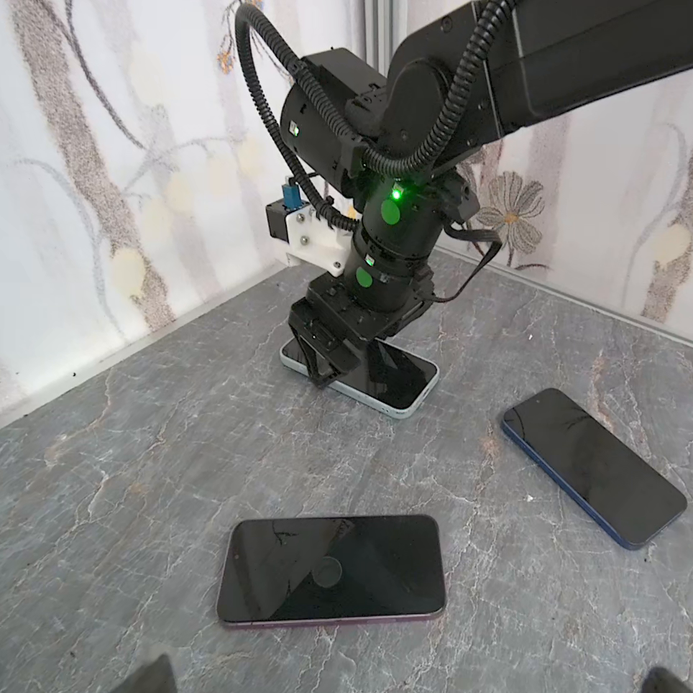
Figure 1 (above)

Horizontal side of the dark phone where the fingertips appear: left
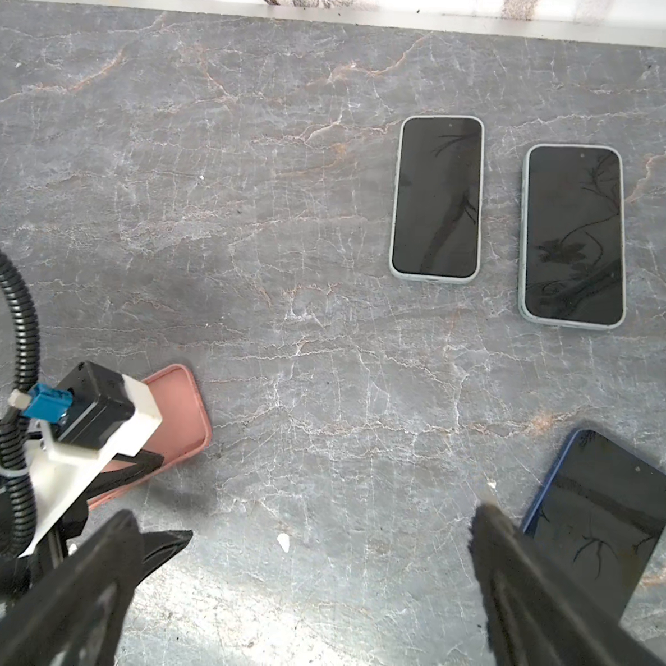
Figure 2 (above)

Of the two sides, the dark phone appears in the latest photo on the right.
